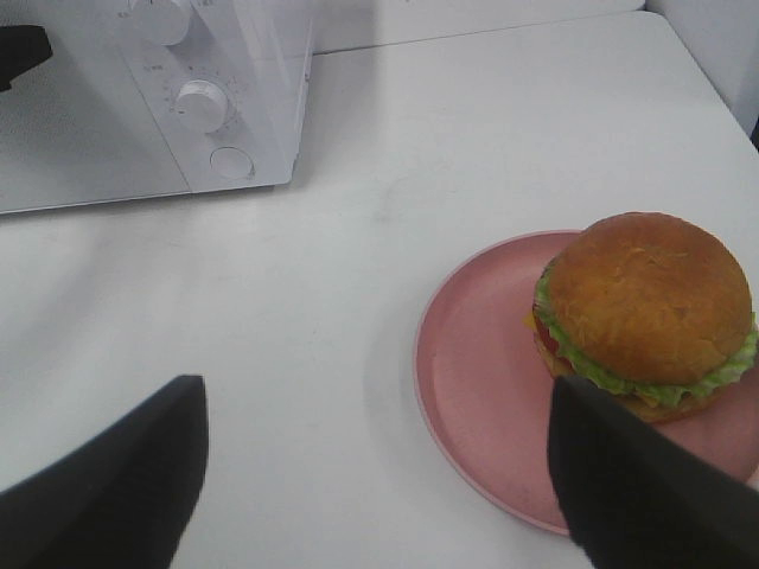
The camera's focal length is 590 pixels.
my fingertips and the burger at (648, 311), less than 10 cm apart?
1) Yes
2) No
2
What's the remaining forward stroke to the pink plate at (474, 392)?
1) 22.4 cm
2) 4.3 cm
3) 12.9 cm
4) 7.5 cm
1
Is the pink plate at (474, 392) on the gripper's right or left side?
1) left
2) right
2
